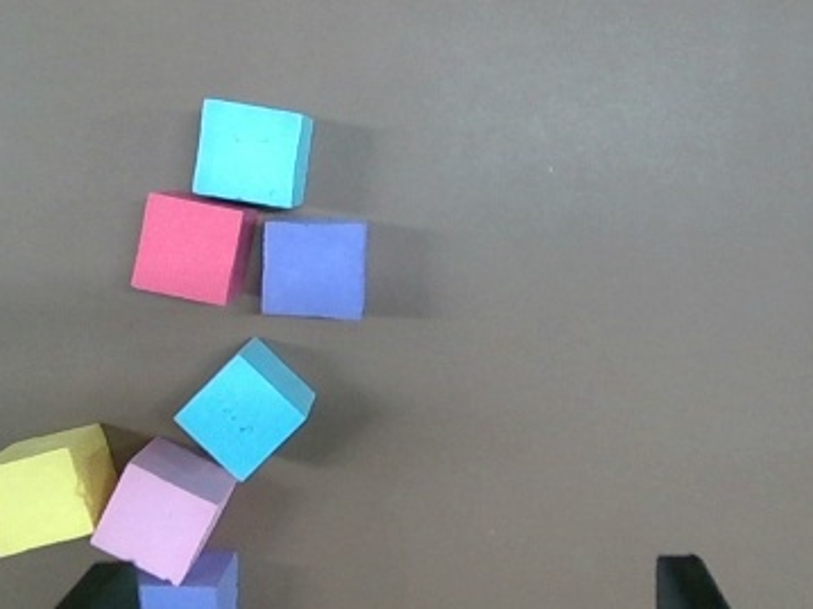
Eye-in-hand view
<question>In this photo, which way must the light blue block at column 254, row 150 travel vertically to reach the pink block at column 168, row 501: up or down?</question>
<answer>down</answer>
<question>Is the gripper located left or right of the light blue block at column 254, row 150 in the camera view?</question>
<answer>right</answer>
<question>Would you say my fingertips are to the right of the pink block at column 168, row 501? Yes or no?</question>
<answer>yes</answer>
